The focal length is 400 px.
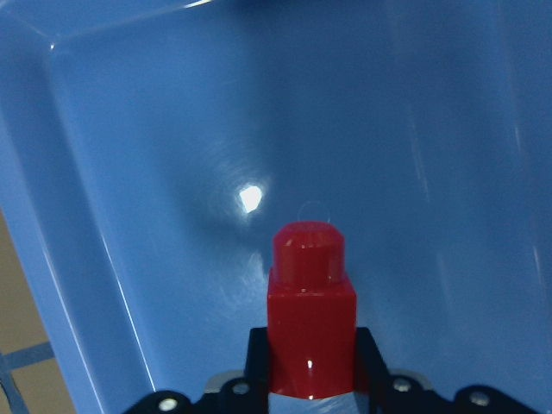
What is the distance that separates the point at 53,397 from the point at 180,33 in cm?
20.0

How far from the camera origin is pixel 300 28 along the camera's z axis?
186 millimetres

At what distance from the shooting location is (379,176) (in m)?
0.197

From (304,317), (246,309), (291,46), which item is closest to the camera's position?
(304,317)

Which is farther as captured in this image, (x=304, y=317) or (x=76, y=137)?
(x=76, y=137)

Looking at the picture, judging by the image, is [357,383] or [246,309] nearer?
[357,383]

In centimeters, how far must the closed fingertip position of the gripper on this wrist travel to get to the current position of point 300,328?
3.1

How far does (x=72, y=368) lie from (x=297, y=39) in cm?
18.7

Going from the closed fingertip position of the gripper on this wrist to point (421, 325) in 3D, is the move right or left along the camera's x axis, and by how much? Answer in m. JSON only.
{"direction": "right", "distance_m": 0.062}

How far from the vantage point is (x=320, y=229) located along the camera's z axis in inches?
5.69

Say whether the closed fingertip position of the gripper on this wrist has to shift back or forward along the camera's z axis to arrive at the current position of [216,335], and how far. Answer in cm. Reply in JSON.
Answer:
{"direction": "forward", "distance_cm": 5.0}

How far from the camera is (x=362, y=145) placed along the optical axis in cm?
19.4

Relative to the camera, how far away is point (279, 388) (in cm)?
13.7

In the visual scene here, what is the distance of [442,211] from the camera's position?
19.9 centimetres

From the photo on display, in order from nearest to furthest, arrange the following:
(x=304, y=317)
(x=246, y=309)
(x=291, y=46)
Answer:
(x=304, y=317) < (x=291, y=46) < (x=246, y=309)

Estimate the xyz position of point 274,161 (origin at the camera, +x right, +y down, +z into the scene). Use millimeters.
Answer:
(-2, -23, 195)

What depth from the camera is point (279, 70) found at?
189 millimetres

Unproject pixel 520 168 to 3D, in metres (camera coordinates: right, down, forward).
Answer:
(0.118, -0.020, 0.195)

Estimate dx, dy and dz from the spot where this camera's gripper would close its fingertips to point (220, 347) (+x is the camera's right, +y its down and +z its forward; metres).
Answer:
(-0.043, 0.016, 0.051)

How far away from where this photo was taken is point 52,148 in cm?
18.9

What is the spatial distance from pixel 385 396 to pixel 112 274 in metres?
0.150

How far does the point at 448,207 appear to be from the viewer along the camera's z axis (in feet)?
0.653

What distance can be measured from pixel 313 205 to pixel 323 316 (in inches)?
2.92

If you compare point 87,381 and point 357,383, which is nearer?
point 357,383

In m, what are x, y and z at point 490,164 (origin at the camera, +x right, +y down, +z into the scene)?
(0.104, -0.022, 0.195)

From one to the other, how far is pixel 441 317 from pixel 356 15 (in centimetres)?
15.5

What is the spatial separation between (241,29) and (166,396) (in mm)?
156
